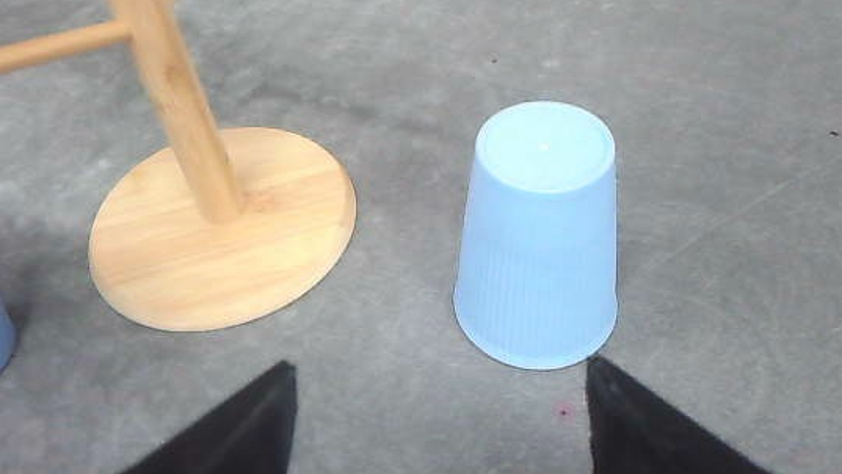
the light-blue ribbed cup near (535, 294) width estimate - 2.6 in
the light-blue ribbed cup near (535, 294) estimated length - 4.9 in
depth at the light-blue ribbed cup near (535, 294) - 12.1 in
